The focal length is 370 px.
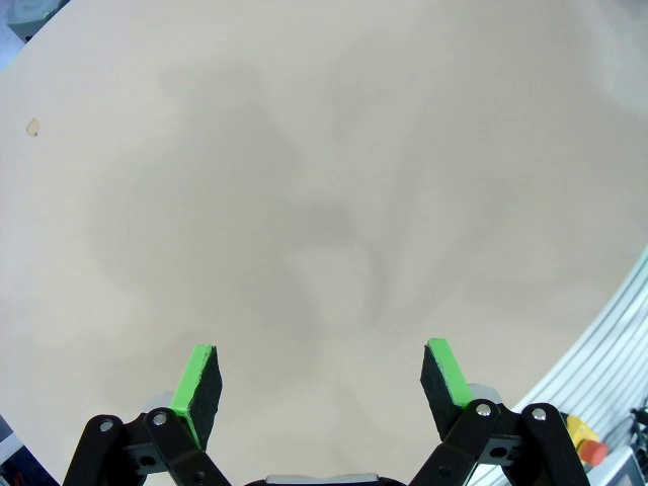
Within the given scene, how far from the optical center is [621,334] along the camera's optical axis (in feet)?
1.506

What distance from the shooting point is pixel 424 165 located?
0.912ft

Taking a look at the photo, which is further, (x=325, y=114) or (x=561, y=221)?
(x=561, y=221)

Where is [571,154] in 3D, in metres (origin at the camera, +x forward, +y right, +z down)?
(0.289, 0.241, -0.092)

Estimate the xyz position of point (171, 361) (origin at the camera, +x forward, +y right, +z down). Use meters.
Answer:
(0.271, -0.123, 0.091)

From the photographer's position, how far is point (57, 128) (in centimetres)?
25.2

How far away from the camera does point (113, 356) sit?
267mm

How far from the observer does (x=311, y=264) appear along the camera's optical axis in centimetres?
27.5

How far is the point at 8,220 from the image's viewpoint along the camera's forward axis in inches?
9.92

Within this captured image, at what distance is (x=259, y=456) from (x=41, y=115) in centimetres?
36.6

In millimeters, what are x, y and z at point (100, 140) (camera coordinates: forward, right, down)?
(257, -185, -91)

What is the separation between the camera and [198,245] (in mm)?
268

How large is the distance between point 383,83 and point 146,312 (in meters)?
0.264

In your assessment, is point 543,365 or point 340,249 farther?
point 543,365

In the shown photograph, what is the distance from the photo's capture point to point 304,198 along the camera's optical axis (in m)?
0.272

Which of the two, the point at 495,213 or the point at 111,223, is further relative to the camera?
the point at 495,213

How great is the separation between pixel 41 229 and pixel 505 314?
41.8 cm

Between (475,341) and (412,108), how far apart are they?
0.202 metres

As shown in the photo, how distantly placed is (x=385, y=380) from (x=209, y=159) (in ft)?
0.737

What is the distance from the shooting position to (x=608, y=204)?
0.296 meters

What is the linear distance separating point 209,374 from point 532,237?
0.287 metres
